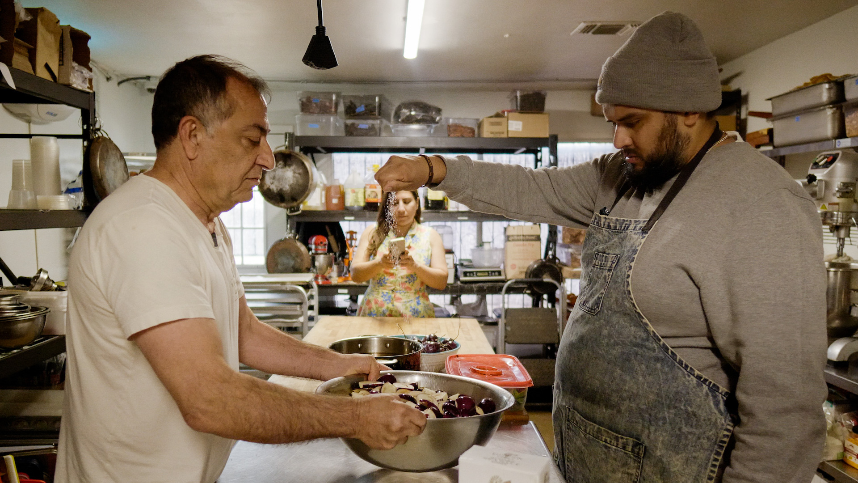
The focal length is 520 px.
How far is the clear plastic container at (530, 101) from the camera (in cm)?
512.5
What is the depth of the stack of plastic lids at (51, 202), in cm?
244.7
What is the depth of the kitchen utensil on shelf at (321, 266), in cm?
505.9
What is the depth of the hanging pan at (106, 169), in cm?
270.9
